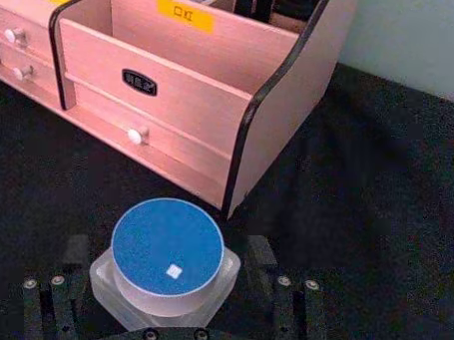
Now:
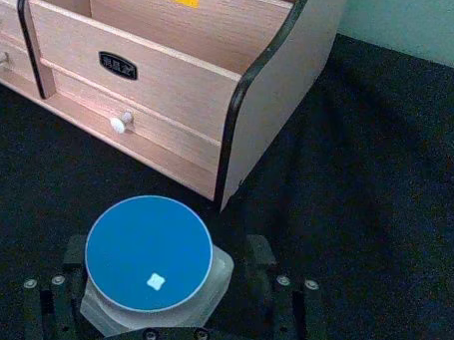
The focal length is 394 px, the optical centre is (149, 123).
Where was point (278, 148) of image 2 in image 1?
[281, 164]
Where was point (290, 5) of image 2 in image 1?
[297, 35]
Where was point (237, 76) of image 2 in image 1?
[249, 96]
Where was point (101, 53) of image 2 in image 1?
[124, 70]
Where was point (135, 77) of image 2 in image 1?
[154, 93]
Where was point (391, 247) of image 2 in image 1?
[382, 257]
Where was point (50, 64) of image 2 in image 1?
[74, 78]
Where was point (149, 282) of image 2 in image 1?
[168, 272]
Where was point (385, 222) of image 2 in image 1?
[377, 235]
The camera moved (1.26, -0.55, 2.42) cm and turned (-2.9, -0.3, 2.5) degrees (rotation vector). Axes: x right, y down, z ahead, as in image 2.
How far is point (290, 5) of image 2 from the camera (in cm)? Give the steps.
In image 1: (297, 35)
Lens distortion: small
With the camera's turn undone = (297, 35) rotated by (2.9, 0.3, -2.5) degrees = (297, 7)
Shift in x = 297 - 290 = 7 px, too small to triangulate
Depth by eye ≈ 21.4 cm
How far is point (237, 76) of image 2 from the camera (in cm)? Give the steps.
In image 1: (249, 96)
Lens distortion: small
With the camera's turn undone = (249, 96) rotated by (2.9, 0.3, -2.5) degrees = (250, 71)
Shift in x = 250 - 237 = 13 px
Pixels from centre = 250 - 149 = 101 px
Depth = (focal length × move right - pixels from centre × move ahead) / shift = (394 × 1.26 - 101 × 2.42) / 13 = (496.44 - 244.42) / 13 = 252.02 / 13 = 19.4 cm
